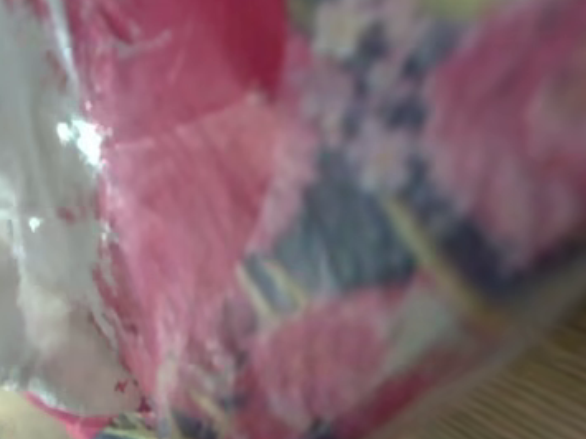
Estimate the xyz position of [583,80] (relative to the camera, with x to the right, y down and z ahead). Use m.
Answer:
(0.036, -0.018, 0.074)

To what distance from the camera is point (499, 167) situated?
7.9cm

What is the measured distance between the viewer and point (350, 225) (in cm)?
8.6

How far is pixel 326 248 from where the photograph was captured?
0.286 ft

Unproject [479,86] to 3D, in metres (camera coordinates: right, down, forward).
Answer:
(0.025, -0.018, 0.078)

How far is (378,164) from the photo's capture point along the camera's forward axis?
8.4 centimetres

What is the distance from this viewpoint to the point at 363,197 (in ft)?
0.28

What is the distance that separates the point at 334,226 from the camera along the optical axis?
3.41 inches

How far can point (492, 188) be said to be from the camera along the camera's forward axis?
3.14 inches

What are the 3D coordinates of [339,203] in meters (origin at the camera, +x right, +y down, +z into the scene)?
(0.007, -0.002, 0.086)

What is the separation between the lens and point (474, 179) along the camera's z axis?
0.08 m

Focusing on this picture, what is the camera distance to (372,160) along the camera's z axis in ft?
0.28
